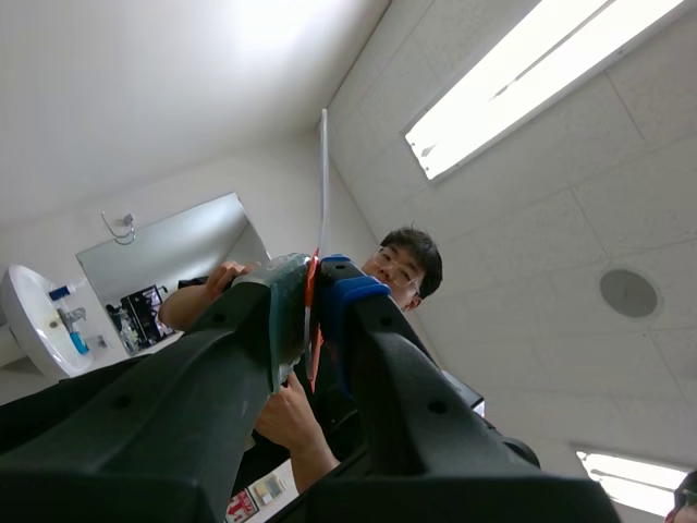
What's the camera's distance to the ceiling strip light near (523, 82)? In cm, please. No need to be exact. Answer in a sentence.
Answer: The ceiling strip light near (523, 82) appears at a camera distance of 140 cm.
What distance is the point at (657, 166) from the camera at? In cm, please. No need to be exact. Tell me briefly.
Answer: The depth of the point at (657, 166) is 119 cm.
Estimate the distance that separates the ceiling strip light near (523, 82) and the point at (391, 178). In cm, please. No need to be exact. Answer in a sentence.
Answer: The distance of the ceiling strip light near (523, 82) from the point at (391, 178) is about 103 cm.
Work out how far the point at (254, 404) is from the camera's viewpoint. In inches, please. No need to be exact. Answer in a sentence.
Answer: The distance from the camera to the point at (254, 404) is 4 in.
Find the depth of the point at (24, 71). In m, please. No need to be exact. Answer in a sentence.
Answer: From the viewpoint of this photo, the point at (24, 71) is 1.25 m away.
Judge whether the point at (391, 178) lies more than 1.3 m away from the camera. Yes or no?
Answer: yes
